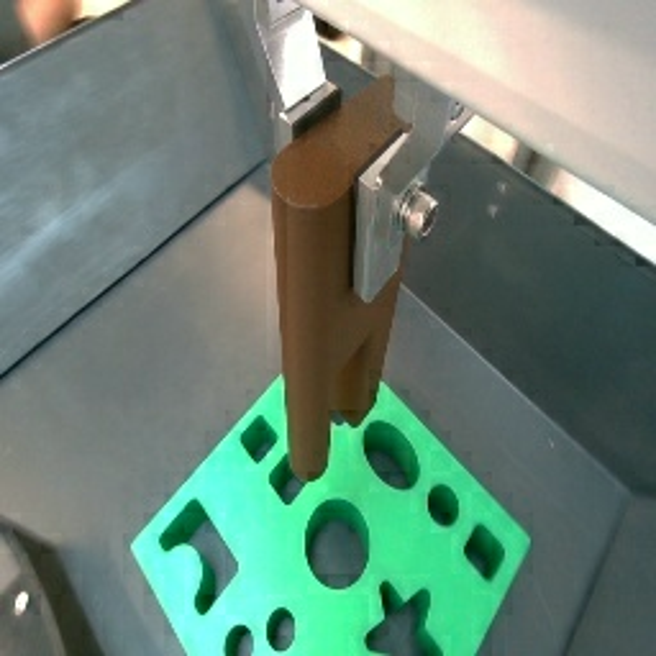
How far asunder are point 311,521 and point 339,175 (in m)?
0.27

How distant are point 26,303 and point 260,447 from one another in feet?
0.96

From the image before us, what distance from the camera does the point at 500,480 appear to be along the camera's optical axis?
390mm

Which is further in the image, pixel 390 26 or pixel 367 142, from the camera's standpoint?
pixel 367 142

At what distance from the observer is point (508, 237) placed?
1.246ft

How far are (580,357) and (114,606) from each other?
0.45 meters

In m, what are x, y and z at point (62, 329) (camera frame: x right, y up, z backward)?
(-0.305, -0.001, -0.470)

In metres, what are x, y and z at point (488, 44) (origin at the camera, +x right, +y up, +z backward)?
(0.028, 0.036, -0.067)

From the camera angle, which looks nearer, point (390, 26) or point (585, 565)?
point (390, 26)

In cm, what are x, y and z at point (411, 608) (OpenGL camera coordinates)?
(7.7, -17.9, -33.7)

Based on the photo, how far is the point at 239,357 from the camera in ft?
1.48

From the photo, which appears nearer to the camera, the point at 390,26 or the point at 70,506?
the point at 390,26

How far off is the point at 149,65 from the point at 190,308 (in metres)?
0.22

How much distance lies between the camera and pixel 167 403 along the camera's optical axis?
427 mm

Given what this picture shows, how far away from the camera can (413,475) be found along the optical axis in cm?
36.4

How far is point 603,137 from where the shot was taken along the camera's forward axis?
0.201 ft

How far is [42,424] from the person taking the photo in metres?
0.42

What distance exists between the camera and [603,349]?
35.2cm

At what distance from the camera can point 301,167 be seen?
114 mm

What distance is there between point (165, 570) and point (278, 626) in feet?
0.32

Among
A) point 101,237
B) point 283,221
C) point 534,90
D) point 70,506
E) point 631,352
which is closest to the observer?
point 534,90

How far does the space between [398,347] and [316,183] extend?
0.36 m

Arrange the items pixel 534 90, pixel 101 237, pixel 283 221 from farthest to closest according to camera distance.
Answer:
pixel 101 237, pixel 283 221, pixel 534 90
